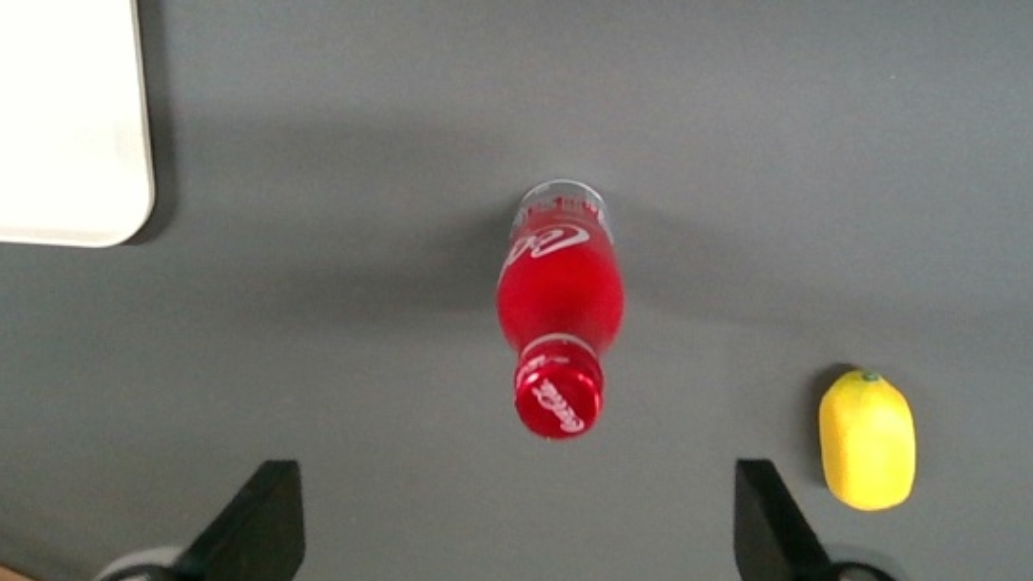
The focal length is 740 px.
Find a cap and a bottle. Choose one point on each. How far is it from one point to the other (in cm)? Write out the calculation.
Cap: pixel (557, 381), depth ≈ 22.2 cm
Bottle: pixel (561, 286), depth ≈ 27.0 cm
Gap in the image plane ≈ 2.5 cm
Depth gap = 27.0 - 22.2 = 4.8 cm
Straight-line distance = √(gap in the image plane² + depth gap²) = √(2.5² + 4.8²) = 5.4 cm
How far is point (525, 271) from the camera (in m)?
0.28
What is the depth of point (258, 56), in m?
0.38
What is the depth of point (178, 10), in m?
0.37
